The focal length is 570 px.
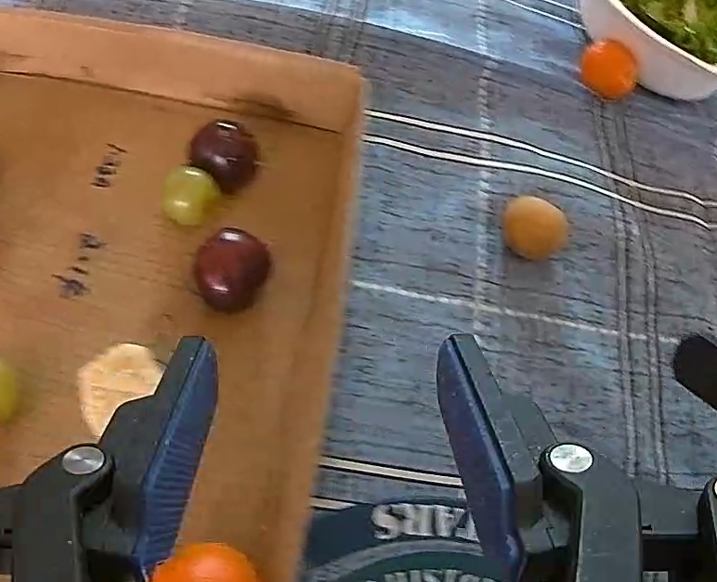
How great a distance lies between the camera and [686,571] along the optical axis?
0.229ft

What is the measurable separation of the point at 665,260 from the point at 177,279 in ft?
0.72

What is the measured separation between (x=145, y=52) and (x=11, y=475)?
0.18 meters

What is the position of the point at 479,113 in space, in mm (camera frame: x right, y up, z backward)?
(61, 86, -268)

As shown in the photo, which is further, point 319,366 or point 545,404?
point 545,404

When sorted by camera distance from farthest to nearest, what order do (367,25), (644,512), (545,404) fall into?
(367,25)
(545,404)
(644,512)

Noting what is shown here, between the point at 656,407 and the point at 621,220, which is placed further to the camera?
the point at 621,220

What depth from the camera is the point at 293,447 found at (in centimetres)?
17.6

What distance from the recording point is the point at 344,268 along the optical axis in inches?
7.16

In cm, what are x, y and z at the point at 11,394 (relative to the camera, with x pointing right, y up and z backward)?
(-11.4, -3.9, -16.4)

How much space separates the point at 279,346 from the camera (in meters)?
0.20

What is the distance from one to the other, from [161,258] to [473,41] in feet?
0.67

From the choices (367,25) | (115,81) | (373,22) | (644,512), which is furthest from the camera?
(373,22)

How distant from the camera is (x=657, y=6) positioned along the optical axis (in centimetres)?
26.7

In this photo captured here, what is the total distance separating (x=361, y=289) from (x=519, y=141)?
11.3 cm

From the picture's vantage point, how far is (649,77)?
0.28m

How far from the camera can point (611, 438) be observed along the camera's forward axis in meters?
0.21

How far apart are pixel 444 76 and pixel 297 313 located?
0.15m

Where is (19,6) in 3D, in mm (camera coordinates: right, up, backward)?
(-182, 146, -239)

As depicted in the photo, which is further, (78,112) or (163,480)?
(78,112)

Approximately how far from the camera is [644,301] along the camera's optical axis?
0.781ft

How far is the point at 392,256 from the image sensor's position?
22.9cm

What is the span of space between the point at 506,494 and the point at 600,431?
6.05 inches
